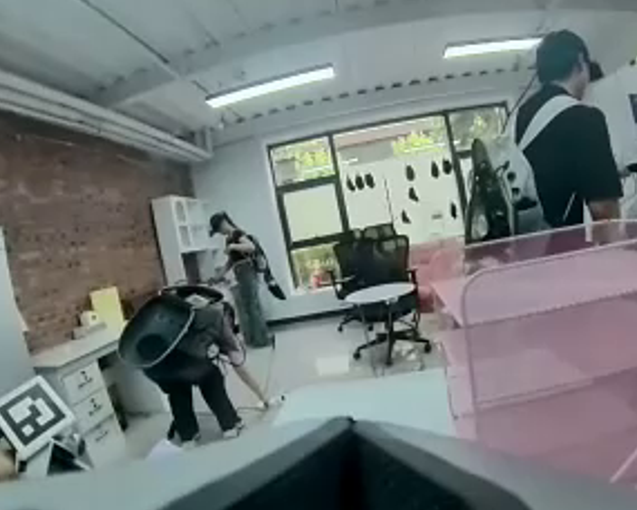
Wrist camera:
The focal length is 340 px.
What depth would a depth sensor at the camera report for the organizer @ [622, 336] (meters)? Maybe 0.2 meters.
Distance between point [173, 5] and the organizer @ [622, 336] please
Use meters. Best guess: 2.8 meters.
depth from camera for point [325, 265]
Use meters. Depth: 4.6 meters.
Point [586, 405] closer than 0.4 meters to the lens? yes
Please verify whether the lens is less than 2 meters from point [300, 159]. no
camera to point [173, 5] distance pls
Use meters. About 2.0 meters from the camera.
